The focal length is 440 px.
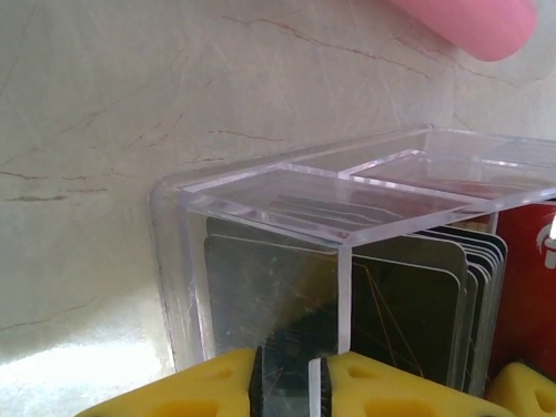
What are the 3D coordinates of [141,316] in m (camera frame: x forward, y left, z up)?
(0.105, 0.033, -0.026)

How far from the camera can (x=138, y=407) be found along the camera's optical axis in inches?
2.58

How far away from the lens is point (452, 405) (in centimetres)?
6.5

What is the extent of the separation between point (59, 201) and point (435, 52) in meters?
0.115

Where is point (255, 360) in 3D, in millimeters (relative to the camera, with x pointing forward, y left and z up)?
(82, 4, -29)

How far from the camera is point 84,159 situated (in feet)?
0.290

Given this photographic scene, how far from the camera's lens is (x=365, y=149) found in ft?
0.427

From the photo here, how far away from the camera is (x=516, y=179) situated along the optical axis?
104 mm

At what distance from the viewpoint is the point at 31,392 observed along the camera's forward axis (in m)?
0.096

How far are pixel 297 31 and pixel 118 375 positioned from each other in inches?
3.74

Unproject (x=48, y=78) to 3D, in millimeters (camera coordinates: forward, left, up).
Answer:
(81, 43, 24)

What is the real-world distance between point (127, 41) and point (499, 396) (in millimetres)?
111

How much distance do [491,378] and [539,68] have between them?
13.1cm

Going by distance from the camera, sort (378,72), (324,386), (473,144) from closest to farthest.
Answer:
(324,386) → (378,72) → (473,144)

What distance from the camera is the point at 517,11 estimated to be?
0.386ft

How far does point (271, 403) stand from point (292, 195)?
0.157 feet

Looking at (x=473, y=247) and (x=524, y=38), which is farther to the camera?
(x=524, y=38)

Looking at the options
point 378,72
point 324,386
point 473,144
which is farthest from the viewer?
point 473,144

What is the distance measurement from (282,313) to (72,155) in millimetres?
52

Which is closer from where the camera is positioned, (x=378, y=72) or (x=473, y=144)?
(x=378, y=72)

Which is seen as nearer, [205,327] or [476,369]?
[476,369]

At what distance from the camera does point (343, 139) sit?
125mm

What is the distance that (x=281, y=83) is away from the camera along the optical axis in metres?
0.108
